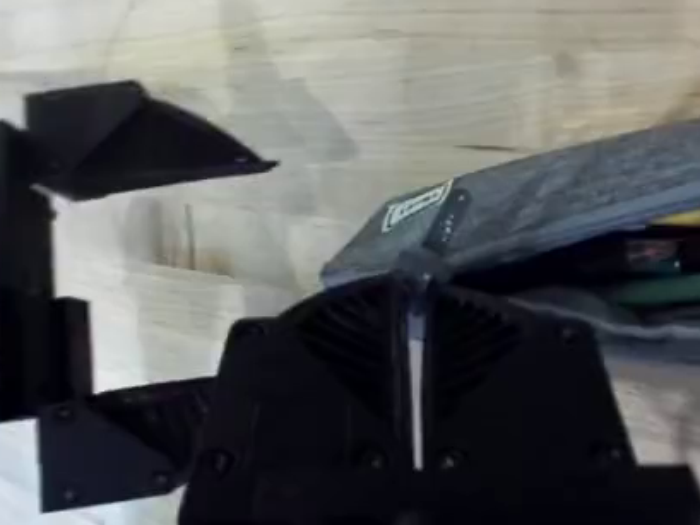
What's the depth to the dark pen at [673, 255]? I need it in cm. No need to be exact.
23
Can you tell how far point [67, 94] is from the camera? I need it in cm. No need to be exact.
29
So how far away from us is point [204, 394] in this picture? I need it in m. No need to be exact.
0.27
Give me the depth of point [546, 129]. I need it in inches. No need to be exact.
12
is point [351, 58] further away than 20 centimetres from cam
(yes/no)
yes
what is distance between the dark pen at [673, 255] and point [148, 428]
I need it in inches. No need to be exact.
9
